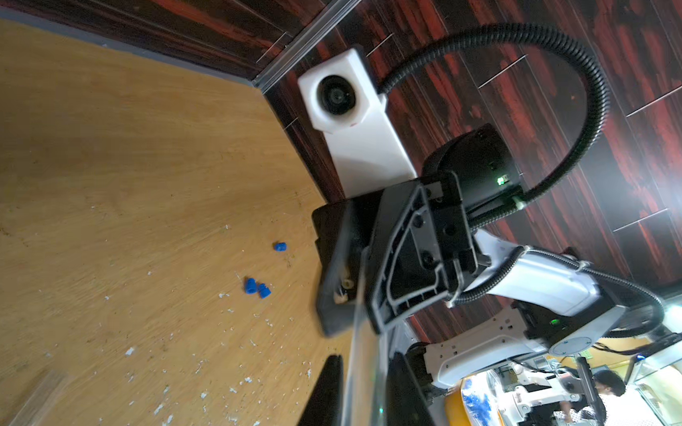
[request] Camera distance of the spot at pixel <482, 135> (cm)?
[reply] 20.9 centimetres.
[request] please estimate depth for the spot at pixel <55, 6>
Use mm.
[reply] 379 millimetres.
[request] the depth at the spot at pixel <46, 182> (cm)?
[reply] 30.2 centimetres.
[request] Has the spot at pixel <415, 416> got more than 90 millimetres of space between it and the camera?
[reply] No.
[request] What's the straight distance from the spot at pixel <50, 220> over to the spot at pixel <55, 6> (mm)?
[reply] 283 millimetres.
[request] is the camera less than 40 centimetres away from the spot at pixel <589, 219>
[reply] No.
